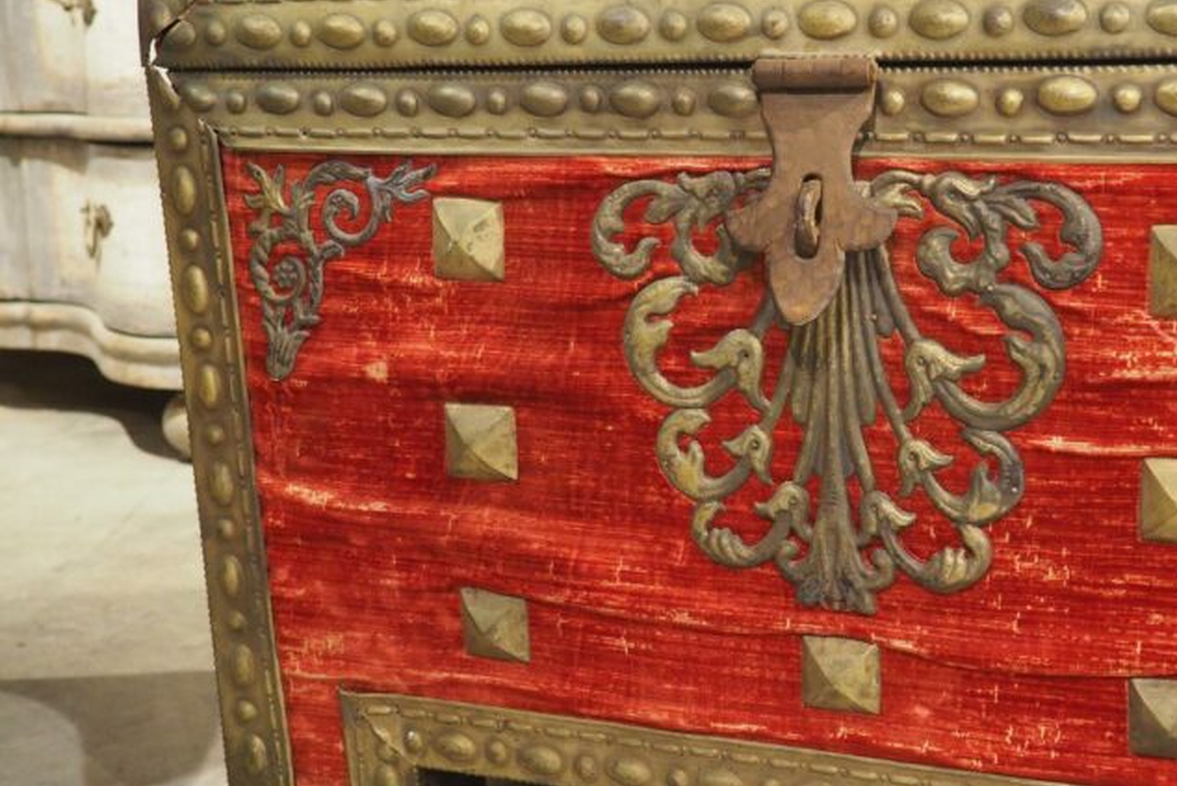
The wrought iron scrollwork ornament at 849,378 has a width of 0.23 metres.
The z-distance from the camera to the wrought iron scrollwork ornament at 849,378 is 1.23 metres.
